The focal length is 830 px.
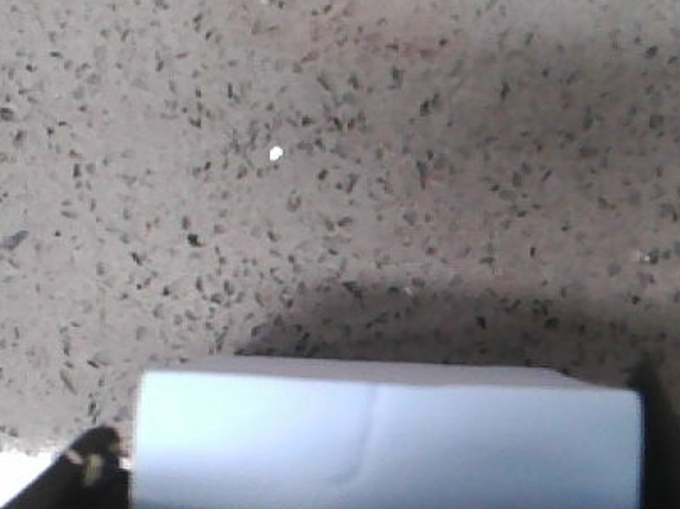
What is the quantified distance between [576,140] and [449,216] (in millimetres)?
28

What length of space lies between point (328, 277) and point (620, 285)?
0.055 metres

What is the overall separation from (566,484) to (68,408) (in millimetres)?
101

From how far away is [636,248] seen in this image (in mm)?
158

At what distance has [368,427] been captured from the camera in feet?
0.302

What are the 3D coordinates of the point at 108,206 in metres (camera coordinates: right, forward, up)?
(-0.045, 0.162, 0.009)

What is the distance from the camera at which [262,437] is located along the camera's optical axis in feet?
0.303

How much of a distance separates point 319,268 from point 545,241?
43 mm

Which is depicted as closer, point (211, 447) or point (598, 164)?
point (211, 447)

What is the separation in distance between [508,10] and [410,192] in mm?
41

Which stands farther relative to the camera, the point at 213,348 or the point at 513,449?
the point at 213,348

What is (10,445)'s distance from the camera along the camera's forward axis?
0.158 metres

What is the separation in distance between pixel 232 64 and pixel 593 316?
0.278 feet

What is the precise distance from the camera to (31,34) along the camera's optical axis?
0.166m

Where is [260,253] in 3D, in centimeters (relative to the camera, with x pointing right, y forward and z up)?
(-1.5, 16.0, 0.0)

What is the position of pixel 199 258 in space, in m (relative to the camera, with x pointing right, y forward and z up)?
(-0.027, 0.160, -0.001)

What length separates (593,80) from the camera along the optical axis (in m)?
0.161

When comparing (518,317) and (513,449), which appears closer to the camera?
(513,449)

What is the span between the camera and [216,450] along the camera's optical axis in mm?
92

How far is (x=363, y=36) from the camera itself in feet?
0.536

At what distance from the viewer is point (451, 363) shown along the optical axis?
157mm
